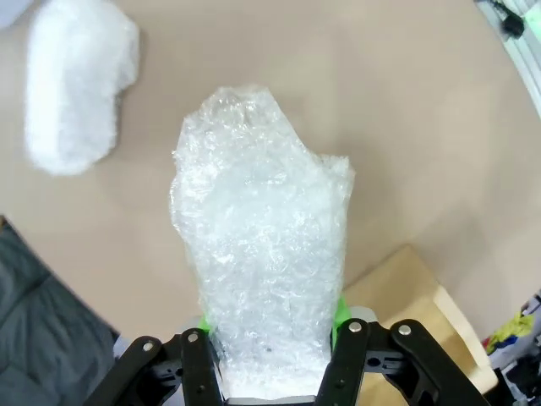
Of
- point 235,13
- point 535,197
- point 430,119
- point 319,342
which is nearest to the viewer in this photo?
point 319,342

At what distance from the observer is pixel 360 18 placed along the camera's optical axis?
235 mm

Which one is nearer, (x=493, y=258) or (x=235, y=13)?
(x=235, y=13)

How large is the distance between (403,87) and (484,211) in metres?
0.176

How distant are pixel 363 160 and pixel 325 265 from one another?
0.204 metres

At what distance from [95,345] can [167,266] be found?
0.304 meters

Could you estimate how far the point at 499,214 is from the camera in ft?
0.982

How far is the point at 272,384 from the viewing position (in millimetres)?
116

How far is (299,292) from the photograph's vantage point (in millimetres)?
105

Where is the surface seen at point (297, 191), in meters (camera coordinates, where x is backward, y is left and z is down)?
(-0.098, -0.008, -0.005)

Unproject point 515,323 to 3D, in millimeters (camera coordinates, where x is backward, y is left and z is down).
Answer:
(-1135, -1237, 590)

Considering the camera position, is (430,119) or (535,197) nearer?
(430,119)

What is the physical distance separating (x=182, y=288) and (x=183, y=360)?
266mm

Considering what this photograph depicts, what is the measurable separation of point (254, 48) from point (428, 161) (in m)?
0.202

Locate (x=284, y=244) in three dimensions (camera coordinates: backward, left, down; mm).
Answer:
(-100, -4, 12)

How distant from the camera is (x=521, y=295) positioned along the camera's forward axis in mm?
344

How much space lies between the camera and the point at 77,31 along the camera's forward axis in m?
0.169

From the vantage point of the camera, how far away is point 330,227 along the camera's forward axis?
0.327 ft

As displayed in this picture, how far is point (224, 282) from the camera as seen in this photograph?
0.346ft

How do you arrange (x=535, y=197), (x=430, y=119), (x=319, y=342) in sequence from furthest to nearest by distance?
1. (x=535, y=197)
2. (x=430, y=119)
3. (x=319, y=342)

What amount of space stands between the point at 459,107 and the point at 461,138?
0.032 metres

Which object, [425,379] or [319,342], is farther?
[319,342]

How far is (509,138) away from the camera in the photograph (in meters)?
0.267
